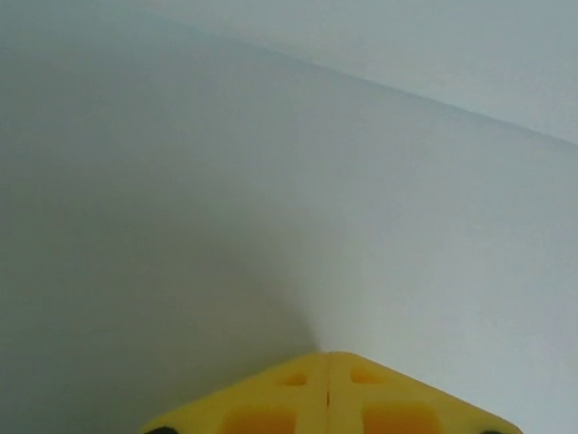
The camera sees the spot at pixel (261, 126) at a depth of 95 mm.
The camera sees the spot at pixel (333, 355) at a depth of 89 mm.
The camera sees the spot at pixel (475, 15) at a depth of 118 mm.
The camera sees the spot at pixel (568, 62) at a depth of 138 mm.
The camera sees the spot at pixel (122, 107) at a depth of 83 mm.
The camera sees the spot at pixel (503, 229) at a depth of 128 mm.
